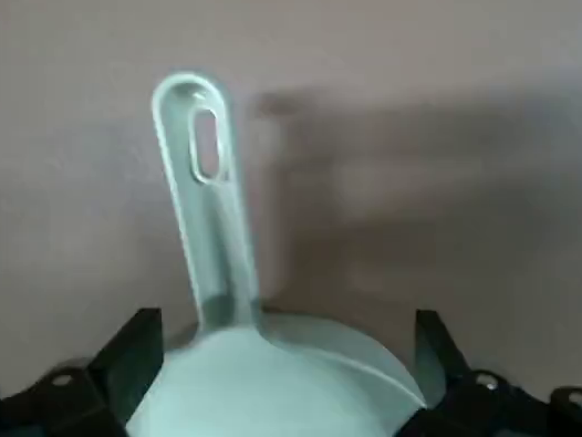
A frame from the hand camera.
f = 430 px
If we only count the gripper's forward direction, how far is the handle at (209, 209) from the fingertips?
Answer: 43 mm
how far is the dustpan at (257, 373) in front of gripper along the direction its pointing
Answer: 45 mm
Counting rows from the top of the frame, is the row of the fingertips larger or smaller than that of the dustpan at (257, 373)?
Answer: smaller
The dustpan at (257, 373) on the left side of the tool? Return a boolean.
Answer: true
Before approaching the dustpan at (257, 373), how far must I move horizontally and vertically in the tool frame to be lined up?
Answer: left by 20 mm / down by 50 mm
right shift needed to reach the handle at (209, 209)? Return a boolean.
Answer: false
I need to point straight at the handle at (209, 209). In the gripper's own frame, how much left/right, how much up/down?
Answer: left by 40 mm / up by 31 mm
